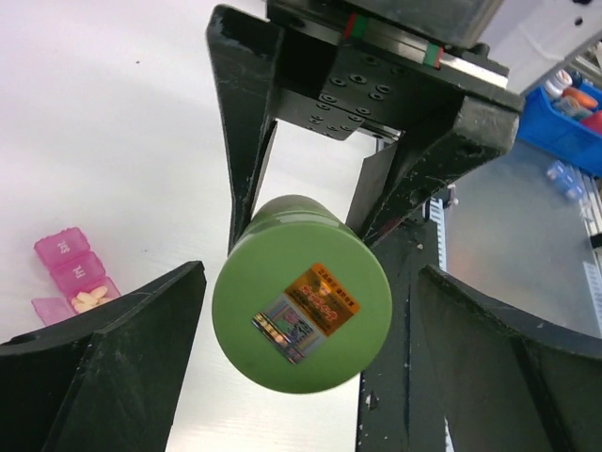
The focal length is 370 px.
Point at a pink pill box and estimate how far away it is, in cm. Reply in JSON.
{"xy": [68, 273], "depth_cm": 32.7}
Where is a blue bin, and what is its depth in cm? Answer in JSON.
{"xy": [574, 113], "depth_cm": 76.8}
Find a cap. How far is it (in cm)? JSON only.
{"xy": [301, 306], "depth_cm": 9.9}
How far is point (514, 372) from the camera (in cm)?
7.7
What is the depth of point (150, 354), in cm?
10.1
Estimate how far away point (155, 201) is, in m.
0.412
